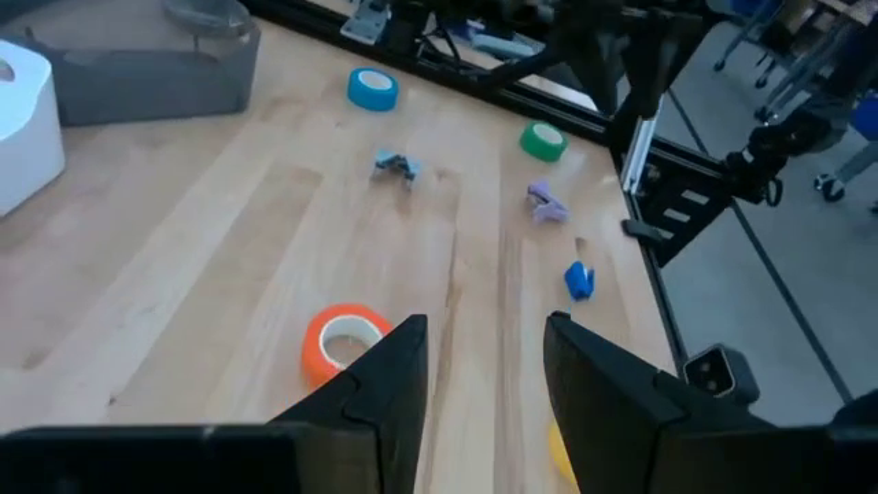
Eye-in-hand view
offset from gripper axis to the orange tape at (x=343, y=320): 8 cm to the left, 9 cm down
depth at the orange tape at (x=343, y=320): 31 cm
